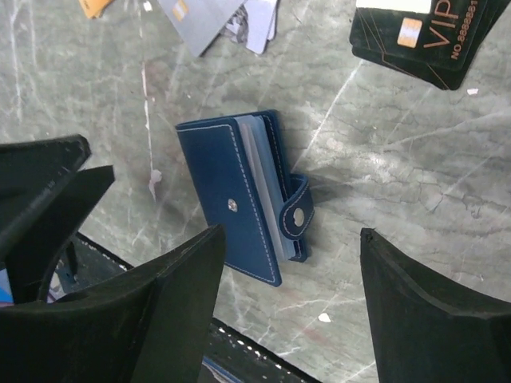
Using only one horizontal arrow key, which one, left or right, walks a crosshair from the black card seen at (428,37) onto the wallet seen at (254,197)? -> Left.
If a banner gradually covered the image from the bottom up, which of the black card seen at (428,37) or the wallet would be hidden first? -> The wallet.
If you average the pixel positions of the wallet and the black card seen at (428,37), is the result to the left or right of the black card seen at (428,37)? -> Left.
